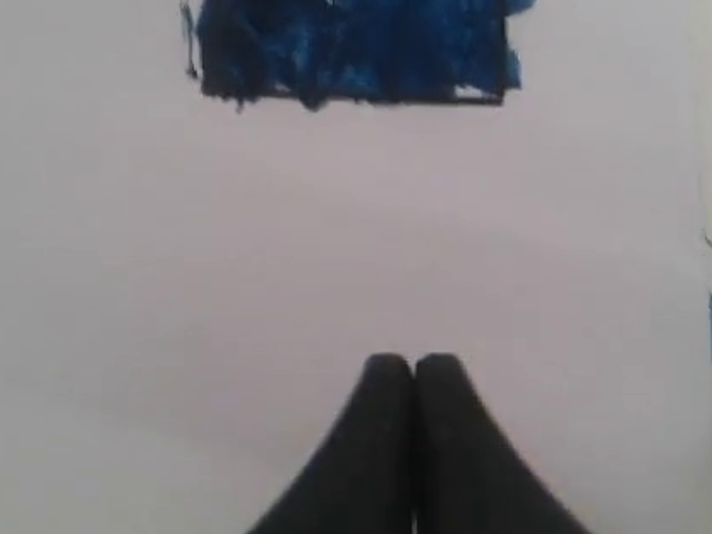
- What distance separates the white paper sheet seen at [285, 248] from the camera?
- 22.0cm
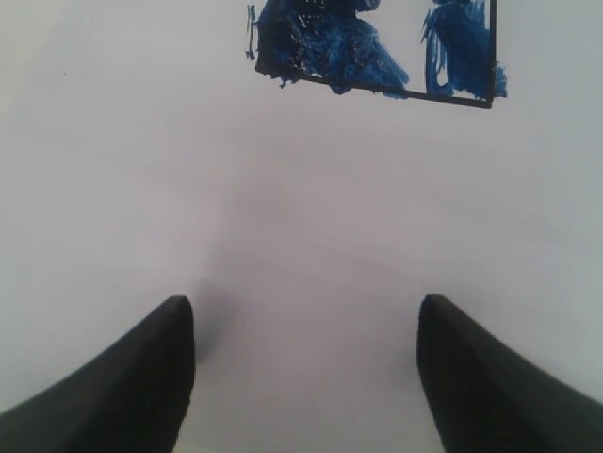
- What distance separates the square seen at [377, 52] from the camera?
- 16.1cm
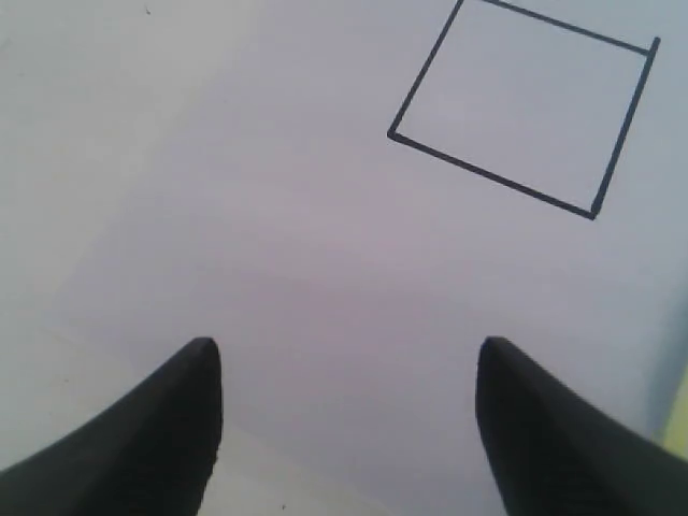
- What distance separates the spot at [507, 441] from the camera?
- 10.1cm
